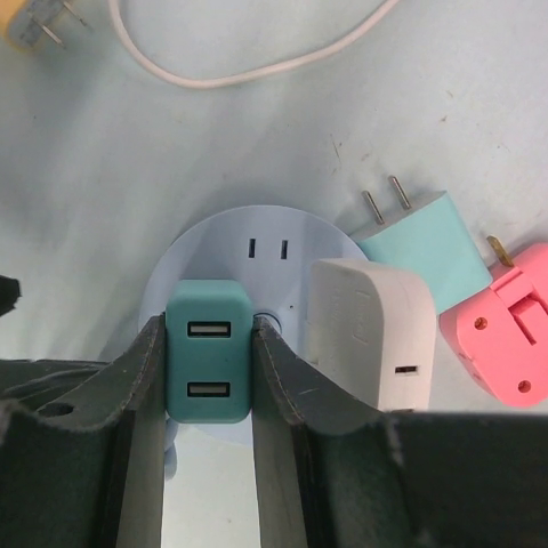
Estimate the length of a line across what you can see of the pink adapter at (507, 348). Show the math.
Real size ≈ 6.6 cm
Edge pixels: (507, 255), (507, 403)
Size in pixels = 403 - 255 = 148 px
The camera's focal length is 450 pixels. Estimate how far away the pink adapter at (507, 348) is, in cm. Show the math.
Depth = focal length · real size / size in pixels = 450 · 6.6 / 148 = 20.1 cm
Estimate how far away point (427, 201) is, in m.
0.18
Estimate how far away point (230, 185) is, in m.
0.20
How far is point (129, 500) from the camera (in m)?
0.07
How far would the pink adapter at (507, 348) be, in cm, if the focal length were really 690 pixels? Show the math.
Depth = focal length · real size / size in pixels = 690 · 6.6 / 148 = 30.8 cm
